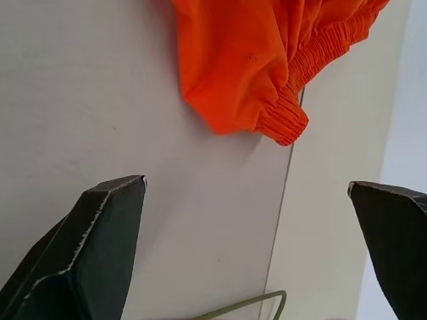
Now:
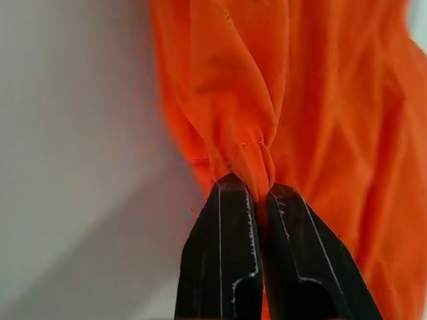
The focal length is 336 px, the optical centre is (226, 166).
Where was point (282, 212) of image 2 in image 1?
on the gripper
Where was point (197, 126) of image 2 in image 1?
moved
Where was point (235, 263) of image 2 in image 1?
on the gripper
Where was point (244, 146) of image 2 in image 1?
moved
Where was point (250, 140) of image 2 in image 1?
moved
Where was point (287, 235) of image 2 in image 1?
on the gripper
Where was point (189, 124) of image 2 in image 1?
moved
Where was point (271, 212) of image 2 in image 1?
on the gripper
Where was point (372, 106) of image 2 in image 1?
out of view
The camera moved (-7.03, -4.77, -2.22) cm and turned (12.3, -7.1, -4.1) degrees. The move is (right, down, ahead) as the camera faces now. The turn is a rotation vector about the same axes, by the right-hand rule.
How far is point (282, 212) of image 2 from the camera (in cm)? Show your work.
Same point in image 1: it moves with the camera, so can't triangulate
Estimated depth ≈ 7.2 cm
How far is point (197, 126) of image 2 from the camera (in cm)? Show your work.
Same point in image 1: it moved, so can't triangulate
Estimated depth ≈ 9.3 cm
